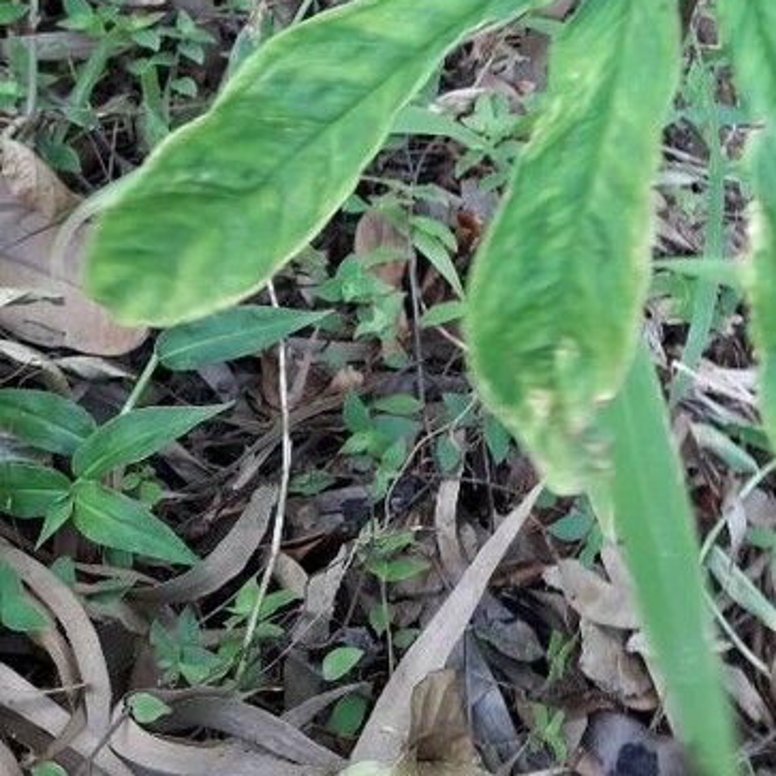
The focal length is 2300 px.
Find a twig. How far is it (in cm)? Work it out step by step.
Position in the image: (278, 497)
Edges: (244, 659), (274, 287)
Apparent size = sqrt((274 - 244)^2 + (659 - 287)^2) = 373 px
Actual size: about 14.2 cm
Depth = focal length * actual size / apparent size = 2300 * 14.2 / 373 = 87.6 cm
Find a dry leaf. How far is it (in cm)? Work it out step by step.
Position in the image: (593, 595)
Edges: (550, 567), (640, 625)
Apparent size = sqrt((640 - 550)^2 + (625 - 567)^2) = 107 px
Actual size: about 4.1 cm
Depth = focal length * actual size / apparent size = 2300 * 4.1 / 107 = 88.1 cm
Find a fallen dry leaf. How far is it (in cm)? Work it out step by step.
Position in the image: (614, 668)
Edges: (580, 623), (650, 708)
Apparent size = sqrt((650 - 580)^2 + (708 - 623)^2) = 110 px
Actual size: about 4.2 cm
Depth = focal length * actual size / apparent size = 2300 * 4.2 / 110 = 87.8 cm
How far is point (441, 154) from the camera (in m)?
0.990
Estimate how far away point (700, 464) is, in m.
0.941
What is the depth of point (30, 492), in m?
0.817
